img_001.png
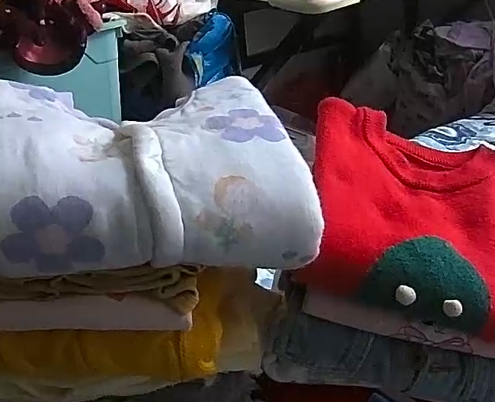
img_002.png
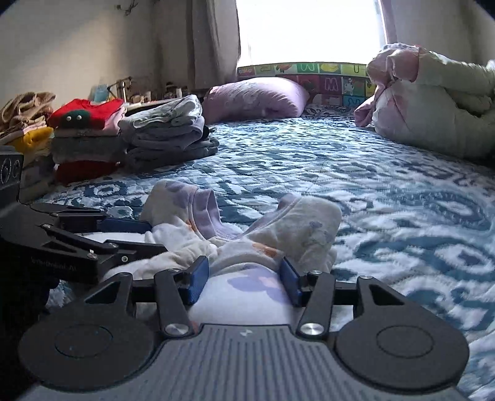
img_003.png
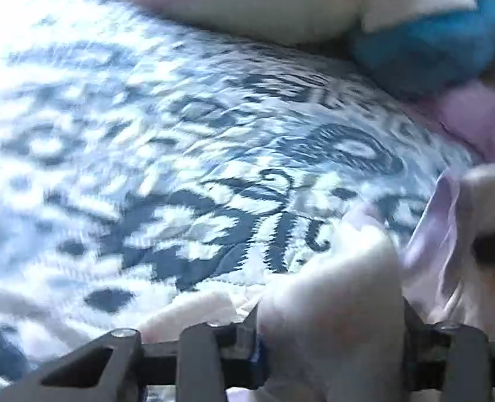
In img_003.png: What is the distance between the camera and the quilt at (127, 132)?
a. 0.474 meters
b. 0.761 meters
a
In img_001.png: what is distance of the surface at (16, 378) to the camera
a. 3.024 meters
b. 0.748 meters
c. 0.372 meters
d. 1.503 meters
c
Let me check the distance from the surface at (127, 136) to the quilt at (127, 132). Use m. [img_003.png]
0.011 meters
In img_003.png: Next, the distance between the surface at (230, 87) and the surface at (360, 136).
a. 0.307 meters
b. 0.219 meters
b
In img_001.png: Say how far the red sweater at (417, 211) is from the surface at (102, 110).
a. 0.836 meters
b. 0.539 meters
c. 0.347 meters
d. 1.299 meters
a
